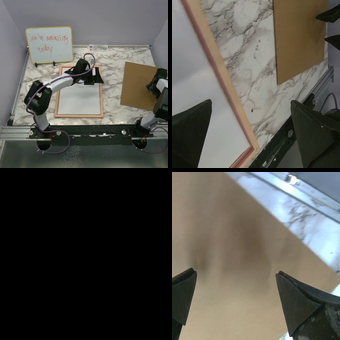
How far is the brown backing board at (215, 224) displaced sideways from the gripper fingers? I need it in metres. left 0.022 metres
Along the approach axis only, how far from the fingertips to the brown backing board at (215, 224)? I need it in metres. 0.042 metres
